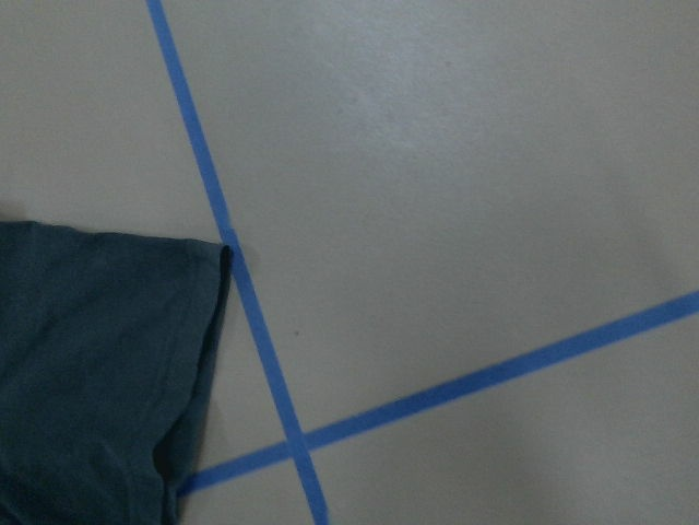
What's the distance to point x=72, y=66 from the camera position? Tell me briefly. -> 34.0 centimetres.
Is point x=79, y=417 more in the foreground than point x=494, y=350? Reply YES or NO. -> NO
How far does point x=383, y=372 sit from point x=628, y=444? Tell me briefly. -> They're about 12.4 centimetres apart.
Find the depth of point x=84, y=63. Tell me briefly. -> Close to 33.8 centimetres.
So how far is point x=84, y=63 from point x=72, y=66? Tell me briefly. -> I get 0.9 centimetres.
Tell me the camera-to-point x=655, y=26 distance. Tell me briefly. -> The depth is 26.5 centimetres.
